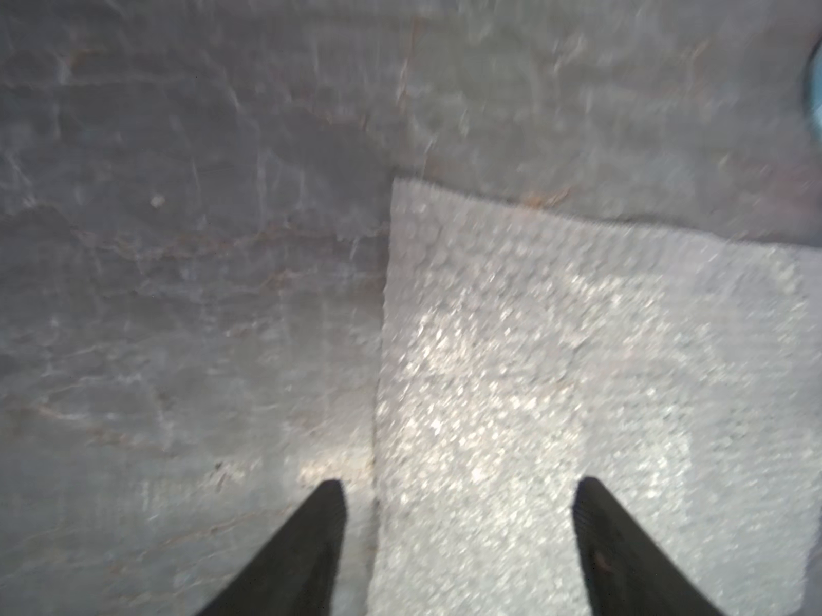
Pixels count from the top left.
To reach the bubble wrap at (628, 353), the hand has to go right.
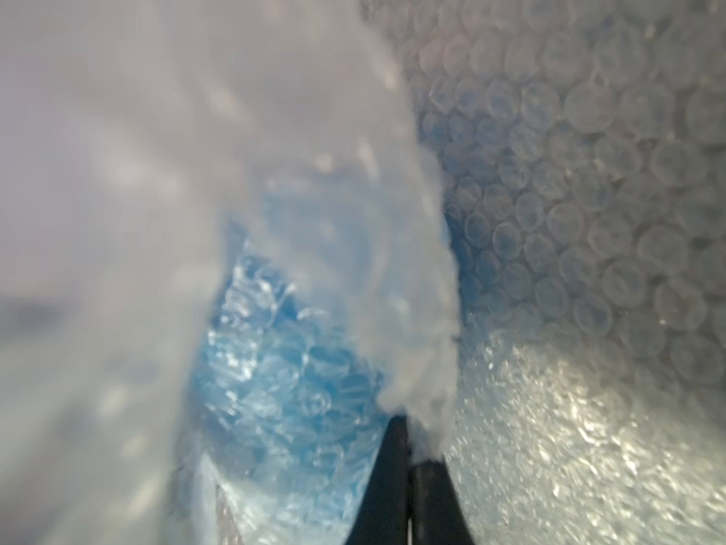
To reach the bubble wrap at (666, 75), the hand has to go right.
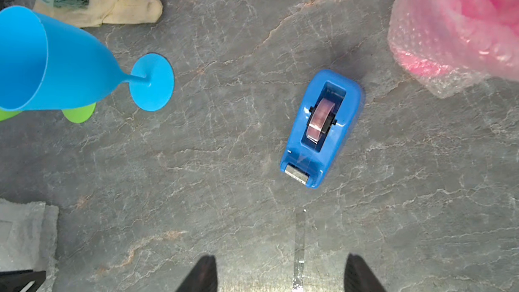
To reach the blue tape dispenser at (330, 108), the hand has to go right.
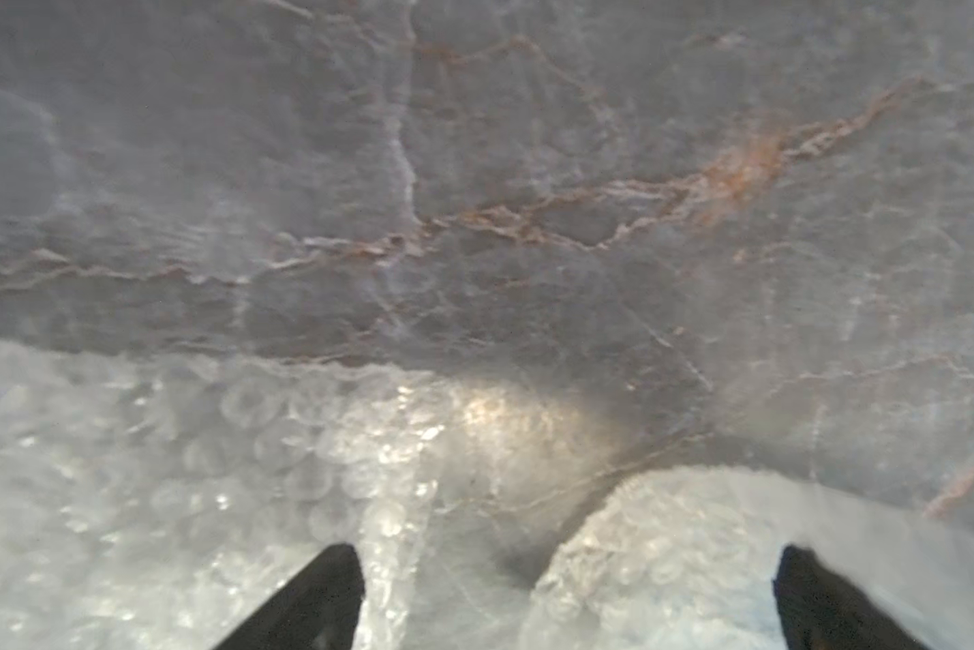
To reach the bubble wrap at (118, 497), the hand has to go left.
